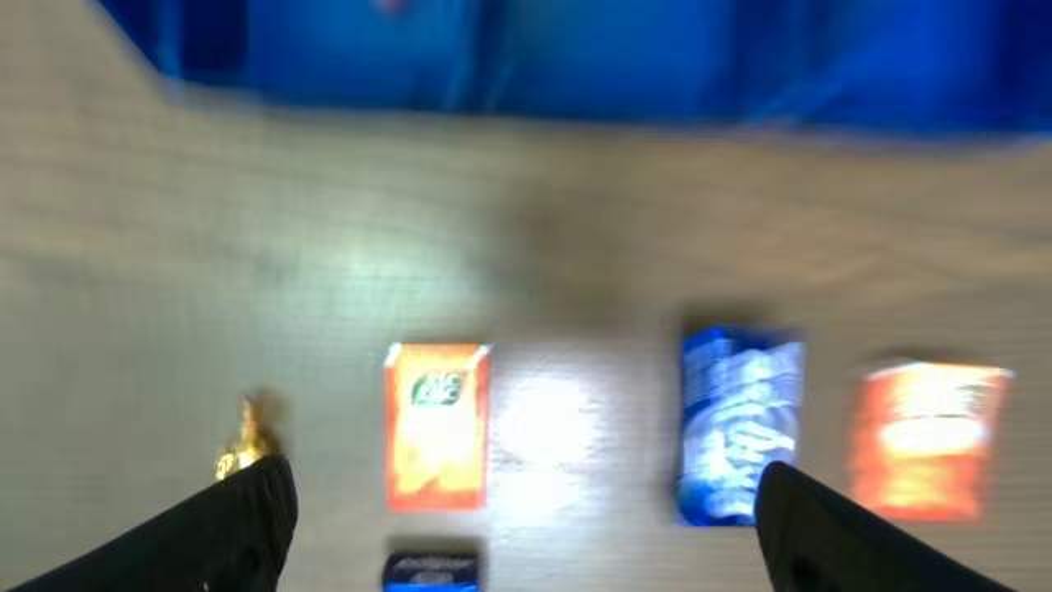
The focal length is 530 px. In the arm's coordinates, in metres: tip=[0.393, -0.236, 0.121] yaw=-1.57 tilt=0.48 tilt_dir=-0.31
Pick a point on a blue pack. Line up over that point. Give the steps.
Blue pack: at (740, 426)
Spot straight below the gripper: (487, 376)
Error right in the image ≈ 0.102 m
Error up in the image ≈ -0.017 m
Image right, in the arm's axes = (cos(yaw), sin(yaw)) = (cos(-1.57), sin(-1.57)) = (0.001, -1.000)
Image up, in the arm's axes = (-sin(yaw), cos(yaw)) = (1.000, 0.001)
Move = error right * image right + error up * image up = 0.102 * (0.001, -1.000) + (-0.017) * (1.000, 0.001) = (-0.017, -0.102) m
Target = tip + move = (0.393, -0.236) + (-0.017, -0.102) = (0.376, -0.338) m
Length of the move = sqrt((-0.017)^2 + (-0.102)^2) = 0.103 m
Lined up to begin with (within 0.02 m)? 0.103 >= 0.02, so no
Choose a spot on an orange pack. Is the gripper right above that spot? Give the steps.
Orange pack: at (439, 421)
Spot straight below the gripper: (487, 376)
Error right in the image ≈ -0.020 m
Error up in the image ≈ -0.019 m
Image right, in the arm's axes = (cos(yaw), sin(yaw)) = (cos(-1.57), sin(-1.57)) = (0.001, -1.000)
Image up, in the arm's axes = (-sin(yaw), cos(yaw)) = (1.000, 0.001)
Move = error right * image right + error up * image up = -0.020 * (0.001, -1.000) + (-0.019) * (1.000, 0.001) = (-0.019, 0.020) m
Target = tip + move = (0.393, -0.236) + (-0.019, 0.020) = (0.374, -0.216) m
Length of the move = sqrt((-0.019)^2 + 0.020^2) = 0.028 m
Lined up (within 0.02 m)? 0.028 >= 0.02, so no
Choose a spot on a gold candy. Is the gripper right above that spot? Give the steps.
Gold candy: at (249, 443)
Spot straight below the gripper: (487, 376)
Error right in the image ≈ -0.099 m
Error up in the image ≈ -0.028 m
Image right, in the arm's axes = (cos(yaw), sin(yaw)) = (cos(-1.57), sin(-1.57)) = (0.001, -1.000)
Image up, in the arm's axes = (-sin(yaw), cos(yaw)) = (1.000, 0.001)
Move = error right * image right + error up * image up = -0.099 * (0.001, -1.000) + (-0.028) * (1.000, 0.001) = (-0.028, 0.099) m
Target = tip + move = (0.393, -0.236) + (-0.028, 0.099) = (0.365, -0.137) m
Length of the move = sqrt((-0.028)^2 + 0.099^2) = 0.103 m
Lined up (within 0.02 m)? 0.103 >= 0.02, so no
